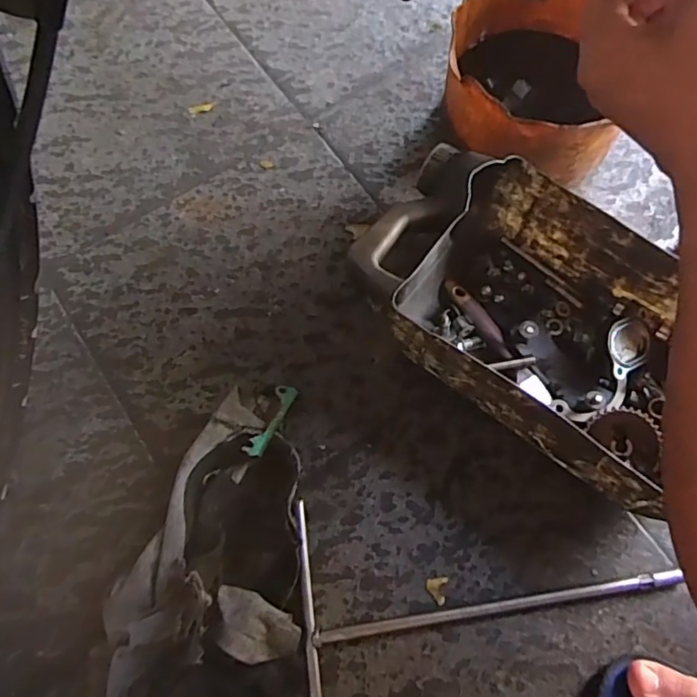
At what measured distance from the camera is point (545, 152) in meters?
0.485

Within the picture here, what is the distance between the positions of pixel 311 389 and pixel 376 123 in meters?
0.292

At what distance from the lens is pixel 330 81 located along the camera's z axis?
0.590 metres

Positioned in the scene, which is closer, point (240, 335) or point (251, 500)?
point (251, 500)

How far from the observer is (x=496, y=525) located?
45.1cm

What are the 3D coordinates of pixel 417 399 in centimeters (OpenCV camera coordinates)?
(6.0, 4.4, 47.9)

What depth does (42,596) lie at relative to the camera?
425 mm

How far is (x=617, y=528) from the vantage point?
448 millimetres

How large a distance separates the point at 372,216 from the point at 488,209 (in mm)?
110

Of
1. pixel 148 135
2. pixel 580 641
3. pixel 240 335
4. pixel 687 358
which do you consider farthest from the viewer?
pixel 148 135

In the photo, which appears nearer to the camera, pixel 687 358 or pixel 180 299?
pixel 687 358

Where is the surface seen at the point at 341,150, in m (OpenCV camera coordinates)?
(-0.007, -0.202, 0.562)

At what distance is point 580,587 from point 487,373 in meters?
0.186

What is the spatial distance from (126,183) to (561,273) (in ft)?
1.409

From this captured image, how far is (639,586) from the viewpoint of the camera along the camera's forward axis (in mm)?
425

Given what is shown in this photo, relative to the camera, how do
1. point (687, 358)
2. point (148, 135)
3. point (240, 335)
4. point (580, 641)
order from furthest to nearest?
1. point (148, 135)
2. point (240, 335)
3. point (580, 641)
4. point (687, 358)

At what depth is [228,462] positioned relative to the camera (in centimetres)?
45.3

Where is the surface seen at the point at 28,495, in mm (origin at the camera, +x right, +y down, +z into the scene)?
(-262, 121, 452)

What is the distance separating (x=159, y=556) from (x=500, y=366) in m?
0.308

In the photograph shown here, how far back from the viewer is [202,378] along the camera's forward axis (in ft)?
1.585

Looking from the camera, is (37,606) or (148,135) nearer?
(37,606)

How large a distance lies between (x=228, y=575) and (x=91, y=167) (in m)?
0.414

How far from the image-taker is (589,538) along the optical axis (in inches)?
17.58
